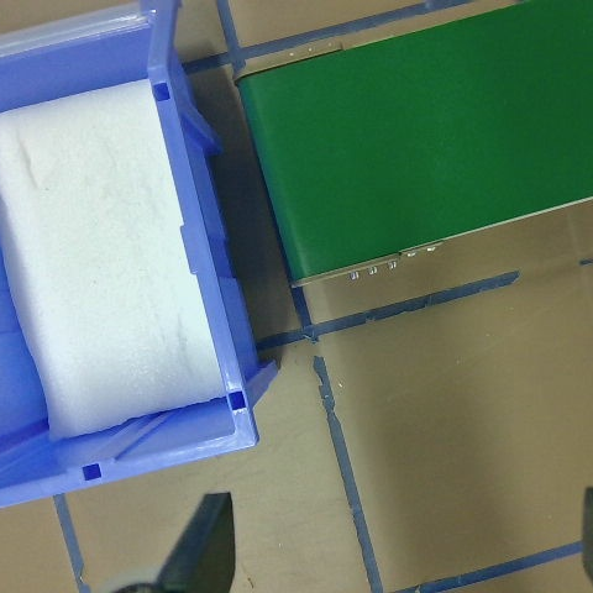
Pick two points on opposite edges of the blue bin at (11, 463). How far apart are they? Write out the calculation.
True span ≈ 31.3 cm
Edge pixels: (19, 32), (126, 475)
Apparent span = √((126 − 19)² + (475 − 32)²) = 456 px
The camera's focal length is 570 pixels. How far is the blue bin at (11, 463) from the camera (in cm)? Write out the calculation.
Distance = focal length × true span ÷ apparent span = 570 × 31.3 ÷ 456 = 39.1 cm
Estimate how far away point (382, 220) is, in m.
0.42
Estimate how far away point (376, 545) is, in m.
0.49
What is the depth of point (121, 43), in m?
0.41
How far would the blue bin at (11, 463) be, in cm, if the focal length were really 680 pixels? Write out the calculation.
Distance = focal length × true span ÷ apparent span = 680 × 31.3 ÷ 456 = 46.7 cm
